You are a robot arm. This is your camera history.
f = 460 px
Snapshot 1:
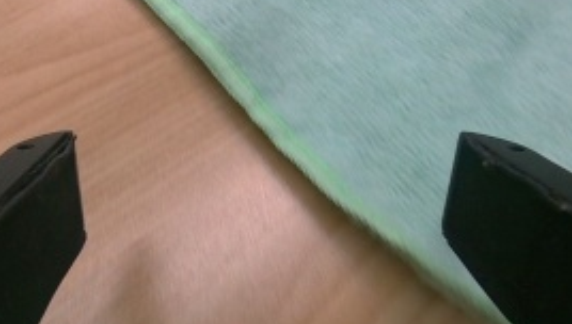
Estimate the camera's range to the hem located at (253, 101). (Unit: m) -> 0.147 meters
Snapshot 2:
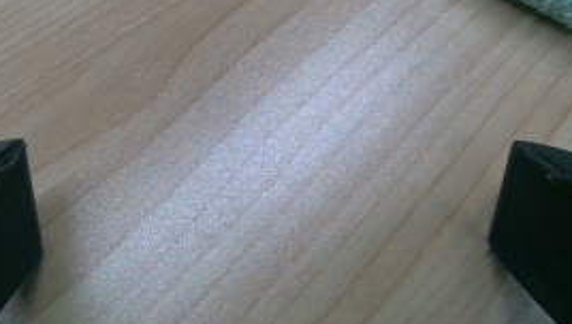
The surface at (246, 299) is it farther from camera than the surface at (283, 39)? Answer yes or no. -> no
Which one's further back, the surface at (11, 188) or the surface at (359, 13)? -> the surface at (359, 13)
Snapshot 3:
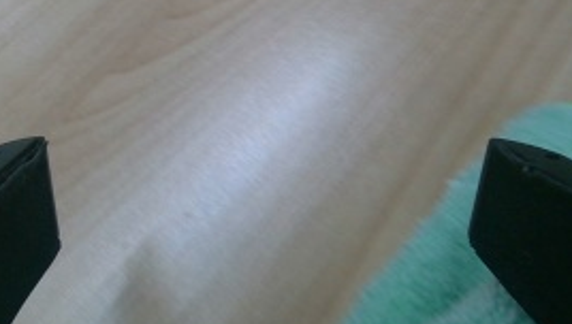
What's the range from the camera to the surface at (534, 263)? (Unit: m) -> 0.083 meters
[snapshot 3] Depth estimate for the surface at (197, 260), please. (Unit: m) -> 0.137 meters
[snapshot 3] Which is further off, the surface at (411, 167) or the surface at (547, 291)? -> the surface at (411, 167)
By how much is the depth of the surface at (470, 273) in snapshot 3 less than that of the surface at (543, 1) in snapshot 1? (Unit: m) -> 0.053 meters
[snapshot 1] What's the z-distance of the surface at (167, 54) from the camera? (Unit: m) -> 0.153 meters
